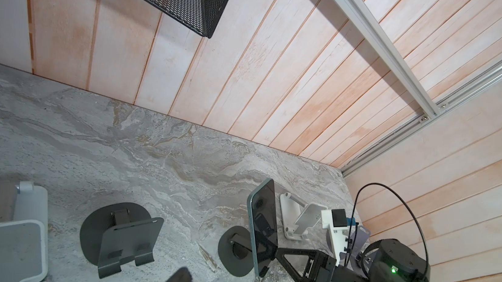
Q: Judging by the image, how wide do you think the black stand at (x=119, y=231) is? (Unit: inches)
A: ~4.5 inches
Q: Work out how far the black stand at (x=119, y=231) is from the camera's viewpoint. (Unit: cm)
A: ~22.6 centimetres
